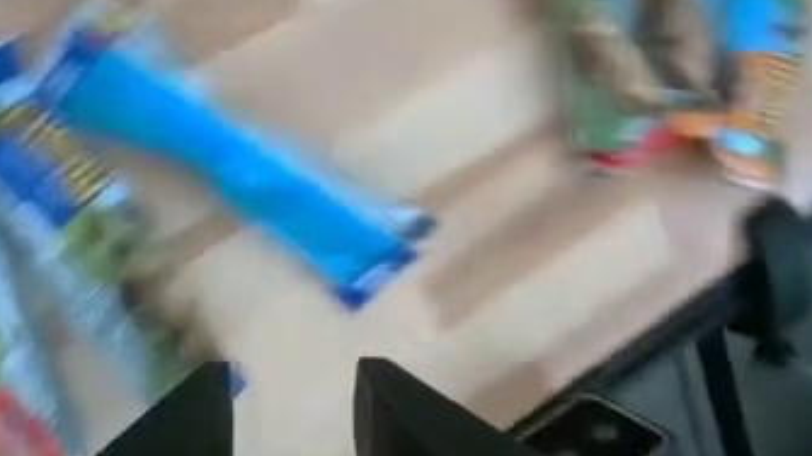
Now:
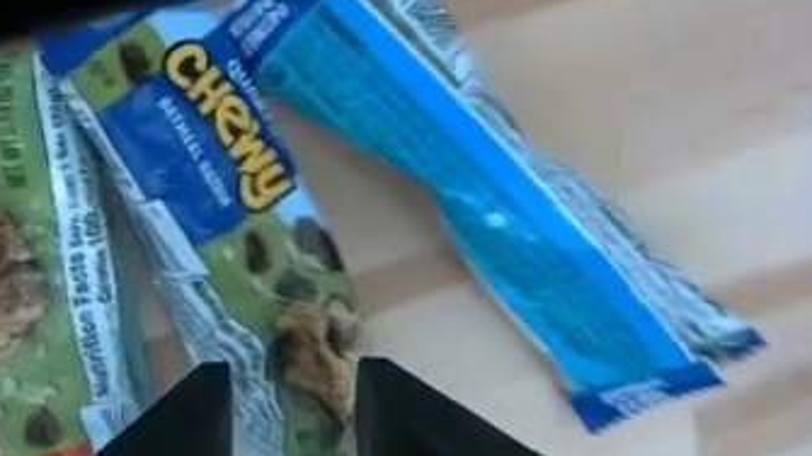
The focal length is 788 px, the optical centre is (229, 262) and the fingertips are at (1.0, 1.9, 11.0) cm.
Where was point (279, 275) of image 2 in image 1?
[112, 242]
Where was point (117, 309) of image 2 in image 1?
[11, 286]
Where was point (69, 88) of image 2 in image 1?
out of view
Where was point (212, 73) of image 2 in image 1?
[41, 117]
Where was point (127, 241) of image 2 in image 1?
[8, 241]
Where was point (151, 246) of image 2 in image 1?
[25, 241]
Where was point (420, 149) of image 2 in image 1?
[186, 143]
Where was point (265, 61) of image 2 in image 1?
[74, 102]
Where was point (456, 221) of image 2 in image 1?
[223, 186]
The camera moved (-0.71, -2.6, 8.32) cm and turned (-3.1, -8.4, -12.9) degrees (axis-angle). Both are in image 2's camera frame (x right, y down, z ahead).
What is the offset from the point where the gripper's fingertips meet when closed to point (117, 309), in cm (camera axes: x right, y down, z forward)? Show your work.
Same point in image 1: (11, 286)
Lens distortion: small
Without the rotation = (11, 286) rotated by (3.1, 8.4, 12.9) degrees = (135, 208)
Parallax in y = 208 - 309 = -101 px
Pixels from centre = 208 - 262 = -54 px
Depth = (focal length * move down - pixels from centre * move ahead) / parallax = (788 * (-2.6) - (-54) * 8.32) / (-101) = (-2048.8 - (-449.28)) / (-101) = -1599.52 / (-101) = 15.8 cm
Right of the camera = (x - centre x) * depth / focal length = (117 - 229) * 15.8 / 788 = -2.2 cm
Down from the camera = (y - centre y) * depth / focal length = (309 - 262) * 15.8 / 788 = 0.9 cm
From the fingertips = (right, down, depth) - fingertips = (-2.2, 0.9, 15.8) - (1.0, 1.9, 11.0) = (-3.2, -1.0, 4.8) cm
Would the fingertips close on that exact spot? no
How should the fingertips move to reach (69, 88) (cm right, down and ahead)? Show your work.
Same point in image 1: out of view, so can't triangulate
Estimated depth: about 13.9 cm
Right of the camera = (x - centre x) * depth / focal length = (69 - 229) * 13.9 / 788 = -2.8 cm
Down from the camera = (y - centre y) * depth / focal length = (88 - 262) * 13.9 / 788 = -3.1 cm
From the fingertips = (right, down, depth) - fingertips = (-2.8, -3.1, 13.9) - (1.0, 1.9, 11.0) = (-3.8, -5.0, 2.9) cm
Would the fingertips close on that exact spot? no
